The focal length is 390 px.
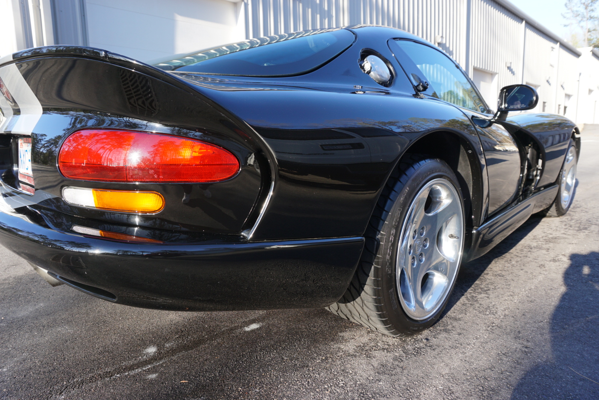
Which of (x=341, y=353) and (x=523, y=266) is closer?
(x=341, y=353)

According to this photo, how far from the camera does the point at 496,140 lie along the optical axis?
2.19 metres

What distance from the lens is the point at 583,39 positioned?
43969mm

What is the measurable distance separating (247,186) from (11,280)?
6.87 ft

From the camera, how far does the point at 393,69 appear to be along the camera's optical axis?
1924 mm

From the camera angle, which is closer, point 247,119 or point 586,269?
point 247,119

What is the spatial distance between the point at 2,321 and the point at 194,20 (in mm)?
5378

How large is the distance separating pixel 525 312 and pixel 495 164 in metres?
0.77

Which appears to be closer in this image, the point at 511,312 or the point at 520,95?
the point at 511,312

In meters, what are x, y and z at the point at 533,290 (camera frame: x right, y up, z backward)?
(1.27, -0.49, -2.12)

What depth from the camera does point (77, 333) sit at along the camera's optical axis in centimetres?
172

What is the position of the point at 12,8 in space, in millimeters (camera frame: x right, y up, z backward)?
(-3087, 2056, -4195)

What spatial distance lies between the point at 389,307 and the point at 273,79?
0.96 meters

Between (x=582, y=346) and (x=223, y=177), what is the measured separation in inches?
61.6

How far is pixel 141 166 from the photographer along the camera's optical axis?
1053 mm

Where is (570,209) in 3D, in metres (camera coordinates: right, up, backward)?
(2.88, -0.10, -4.15)

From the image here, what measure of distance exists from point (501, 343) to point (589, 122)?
1533 inches

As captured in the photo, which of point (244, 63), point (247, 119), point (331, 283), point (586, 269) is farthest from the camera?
point (586, 269)

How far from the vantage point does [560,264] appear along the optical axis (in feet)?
8.31

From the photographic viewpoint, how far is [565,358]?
1.48 meters

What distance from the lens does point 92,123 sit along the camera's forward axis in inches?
43.4

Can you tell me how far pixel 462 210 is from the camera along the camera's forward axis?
74.7 inches

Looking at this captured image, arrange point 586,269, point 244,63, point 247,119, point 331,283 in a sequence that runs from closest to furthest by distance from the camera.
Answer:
point 247,119 → point 331,283 → point 244,63 → point 586,269
